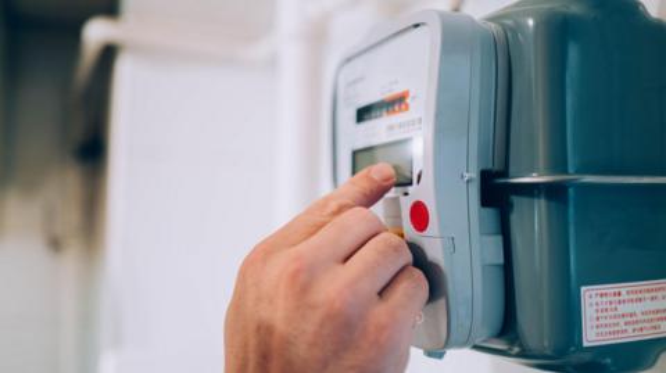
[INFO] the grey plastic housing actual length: 178 mm
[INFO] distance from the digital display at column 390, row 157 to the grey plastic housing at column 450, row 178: 51 mm
